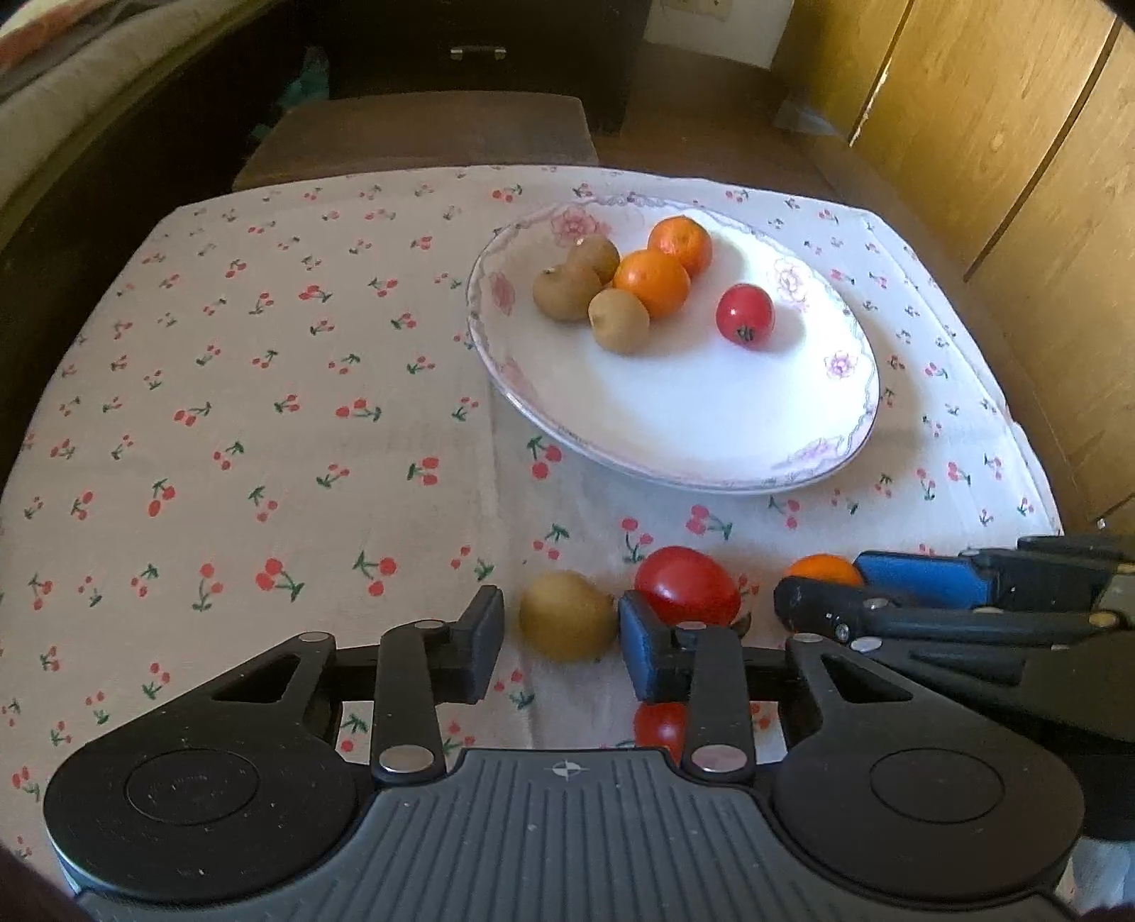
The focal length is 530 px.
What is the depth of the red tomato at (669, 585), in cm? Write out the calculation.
Actual span ≈ 3.2 cm
Opposite edges: (633, 584), (737, 587)
Span in the image = √((737 - 633)² + (587 - 584)²) = 104 px
Distance = focal length · actual span / span in the image = 530 · 3.2 / 104 = 16.3 cm
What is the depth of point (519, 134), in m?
0.35
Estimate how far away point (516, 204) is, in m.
0.30
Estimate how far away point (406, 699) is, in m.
0.07
